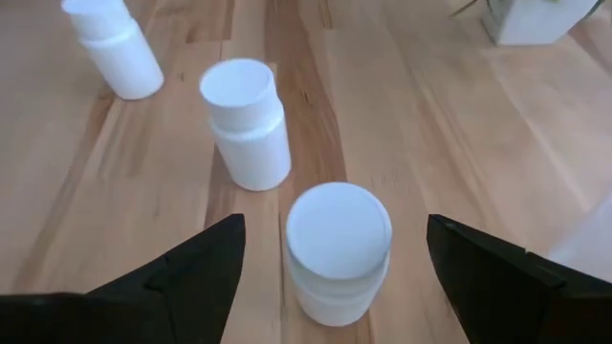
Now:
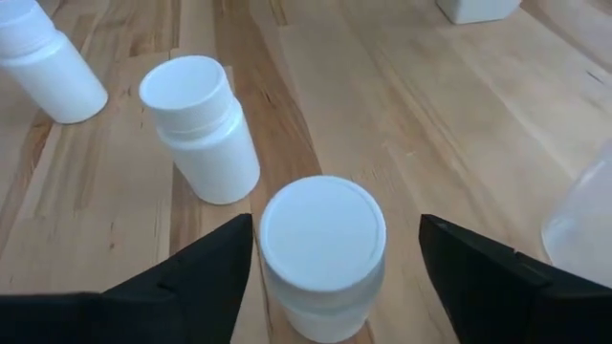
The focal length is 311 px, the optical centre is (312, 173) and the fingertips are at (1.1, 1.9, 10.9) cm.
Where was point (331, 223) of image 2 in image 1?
[346, 224]
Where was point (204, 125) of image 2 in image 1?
[249, 122]
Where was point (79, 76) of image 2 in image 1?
[143, 60]
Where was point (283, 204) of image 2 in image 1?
[308, 204]
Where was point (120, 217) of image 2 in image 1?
[166, 189]
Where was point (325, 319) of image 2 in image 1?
[331, 303]
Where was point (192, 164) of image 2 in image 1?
[234, 154]
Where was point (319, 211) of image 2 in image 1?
[337, 212]
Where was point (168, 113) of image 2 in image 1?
[222, 108]
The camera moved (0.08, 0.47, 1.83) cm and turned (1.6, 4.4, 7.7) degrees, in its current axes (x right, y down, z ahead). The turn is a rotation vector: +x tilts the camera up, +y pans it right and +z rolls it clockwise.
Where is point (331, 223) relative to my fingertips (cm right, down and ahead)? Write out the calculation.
In image 1: (346, 224)
Lens distortion: small
With the camera's turn undone = (346, 224) rotated by (-1.6, -4.4, -7.7) degrees = (329, 229)
Parallax in y = 229 - 223 = 6 px, too small to triangulate
Estimated depth ≈ 8.7 cm
Right of the camera = (x - centre x) · depth / focal length = (331 - 312) · 8.7 / 311 = 0.5 cm
Down from the camera = (y - centre y) · depth / focal length = (223 - 173) · 8.7 / 311 = 1.4 cm
Offset = (right, down, depth) - fingertips = (0.5, 1.4, 8.7) - (1.1, 1.9, 10.9) = (-0.6, -0.5, -2.2) cm
If I closed now, would that point be between the fingertips? maybe
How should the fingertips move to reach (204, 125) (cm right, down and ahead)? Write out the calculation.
In image 1: (249, 122)
Lens distortion: small
With the camera's turn undone = (249, 122) rotated by (-1.6, -4.4, -7.7) degrees = (218, 141)
Parallax in y = 141 - 125 = 16 px
Pixels from centre = 141 - 173 = -32 px
Depth = (focal length · move down - pixels from centre · move ahead) / parallax = (311 · 0.47 - (-32) · 1.83) / 16 = (146.17 - (-58.56)) / 16 = 204.73 / 16 = 12.8 cm
Right of the camera = (x - centre x) · depth / focal length = (204 - 312) · 12.8 / 311 = -4.4 cm
Down from the camera = (y - centre y) · depth / focal length = (125 - 173) · 12.8 / 311 = -2.0 cm
Offset = (right, down, depth) - fingertips = (-4.4, -2.0, 12.8) - (1.1, 1.9, 10.9) = (-5.5, -3.9, 1.9) cm
If I closed now, would that point be between the fingertips? no
